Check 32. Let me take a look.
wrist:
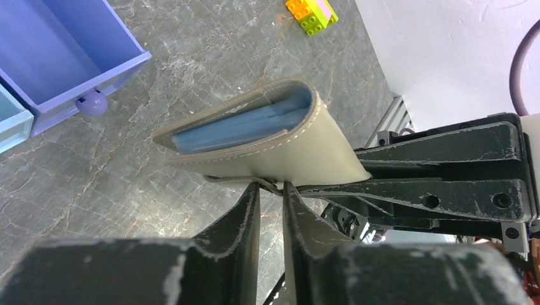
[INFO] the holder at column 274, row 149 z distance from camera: 0.103 m
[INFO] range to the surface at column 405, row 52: 0.595 m
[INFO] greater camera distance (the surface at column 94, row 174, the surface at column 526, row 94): the surface at column 526, row 94
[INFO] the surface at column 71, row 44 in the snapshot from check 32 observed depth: 0.214 m
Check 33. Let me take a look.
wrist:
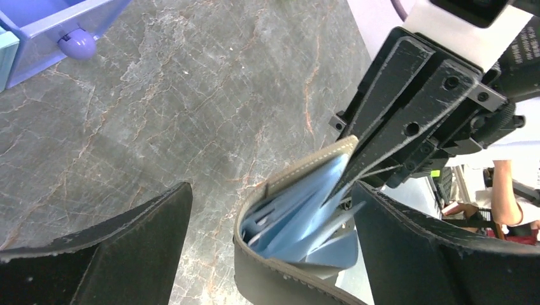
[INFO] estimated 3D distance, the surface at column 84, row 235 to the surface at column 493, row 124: 0.315 m
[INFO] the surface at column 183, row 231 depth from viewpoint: 0.134 m
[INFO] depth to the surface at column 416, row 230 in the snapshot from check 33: 0.082 m
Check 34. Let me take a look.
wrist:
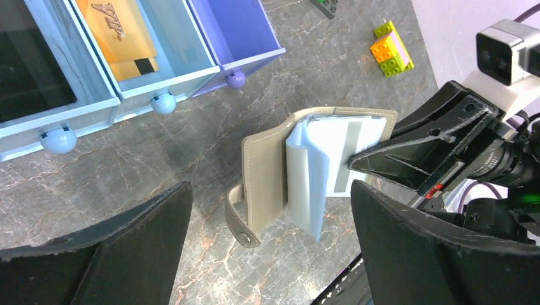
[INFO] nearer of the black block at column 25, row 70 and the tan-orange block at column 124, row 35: the black block
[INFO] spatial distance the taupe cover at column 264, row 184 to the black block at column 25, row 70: 0.191 m
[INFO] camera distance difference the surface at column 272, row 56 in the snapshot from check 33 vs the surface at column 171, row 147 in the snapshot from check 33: 0.122 m
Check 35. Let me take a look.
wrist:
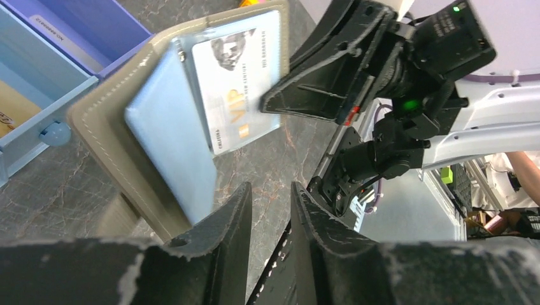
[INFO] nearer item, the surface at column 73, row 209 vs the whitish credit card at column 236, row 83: the whitish credit card at column 236, row 83
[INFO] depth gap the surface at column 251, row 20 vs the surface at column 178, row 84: 0.022 m
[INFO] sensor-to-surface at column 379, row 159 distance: 0.424 m
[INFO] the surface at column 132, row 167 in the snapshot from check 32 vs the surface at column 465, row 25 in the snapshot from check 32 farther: the surface at column 465, row 25 in the snapshot from check 32
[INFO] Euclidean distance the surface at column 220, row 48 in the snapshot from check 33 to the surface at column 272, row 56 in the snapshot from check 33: 0.088 m
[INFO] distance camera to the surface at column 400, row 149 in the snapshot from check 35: 0.400 m
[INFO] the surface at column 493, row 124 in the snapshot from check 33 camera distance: 0.253 m
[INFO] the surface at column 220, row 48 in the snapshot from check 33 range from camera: 0.297 m
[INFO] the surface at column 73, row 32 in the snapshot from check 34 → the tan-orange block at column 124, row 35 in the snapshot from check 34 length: 0.071 m
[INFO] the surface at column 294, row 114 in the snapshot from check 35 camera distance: 0.227 m
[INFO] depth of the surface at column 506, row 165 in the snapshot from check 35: 1.211 m
